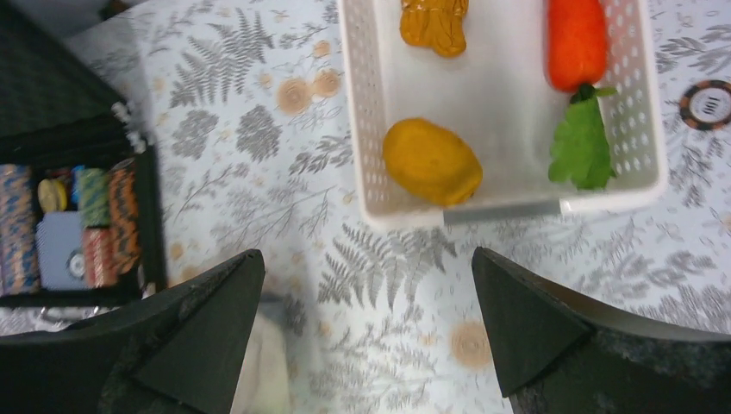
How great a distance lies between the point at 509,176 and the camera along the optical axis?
1.113 ft

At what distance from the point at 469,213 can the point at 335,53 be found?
230 mm

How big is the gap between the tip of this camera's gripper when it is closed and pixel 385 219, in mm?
142

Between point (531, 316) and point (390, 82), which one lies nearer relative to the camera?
point (531, 316)

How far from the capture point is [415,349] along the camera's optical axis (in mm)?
370

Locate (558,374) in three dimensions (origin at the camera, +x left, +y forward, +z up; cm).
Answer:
(-4.2, 8.3, -3.7)

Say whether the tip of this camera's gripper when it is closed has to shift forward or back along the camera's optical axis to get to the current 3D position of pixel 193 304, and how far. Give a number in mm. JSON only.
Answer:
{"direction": "back", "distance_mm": 57}

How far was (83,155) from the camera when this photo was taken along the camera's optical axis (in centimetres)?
45.5

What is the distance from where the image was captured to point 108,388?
0.206 feet

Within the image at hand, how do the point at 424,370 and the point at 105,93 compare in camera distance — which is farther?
the point at 105,93

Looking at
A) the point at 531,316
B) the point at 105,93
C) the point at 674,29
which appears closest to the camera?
the point at 531,316

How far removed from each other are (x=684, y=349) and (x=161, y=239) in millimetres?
507

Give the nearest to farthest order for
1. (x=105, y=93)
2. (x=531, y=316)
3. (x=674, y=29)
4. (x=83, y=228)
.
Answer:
1. (x=531, y=316)
2. (x=674, y=29)
3. (x=105, y=93)
4. (x=83, y=228)

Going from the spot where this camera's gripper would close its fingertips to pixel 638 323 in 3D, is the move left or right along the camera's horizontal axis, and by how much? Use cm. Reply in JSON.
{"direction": "right", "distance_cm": 5.6}

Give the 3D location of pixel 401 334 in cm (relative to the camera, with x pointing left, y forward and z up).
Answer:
(-3.2, 37.4, -12.3)

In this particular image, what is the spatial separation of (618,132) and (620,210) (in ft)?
0.229

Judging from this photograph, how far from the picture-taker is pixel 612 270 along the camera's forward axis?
0.317 m

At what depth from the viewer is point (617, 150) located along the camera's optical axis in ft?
0.964

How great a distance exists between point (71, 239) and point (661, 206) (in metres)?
0.647

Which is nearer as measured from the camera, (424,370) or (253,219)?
(424,370)

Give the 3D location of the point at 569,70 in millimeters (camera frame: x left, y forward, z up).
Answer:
(-156, 288, 110)

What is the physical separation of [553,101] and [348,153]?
197 millimetres

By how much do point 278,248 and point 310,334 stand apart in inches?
3.93

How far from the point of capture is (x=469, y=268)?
13.91 inches

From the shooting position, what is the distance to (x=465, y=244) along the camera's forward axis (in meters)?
0.354

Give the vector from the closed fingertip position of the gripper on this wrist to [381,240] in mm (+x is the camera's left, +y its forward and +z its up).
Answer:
(-13, 229, -11)

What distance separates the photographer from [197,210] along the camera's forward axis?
44.7 cm
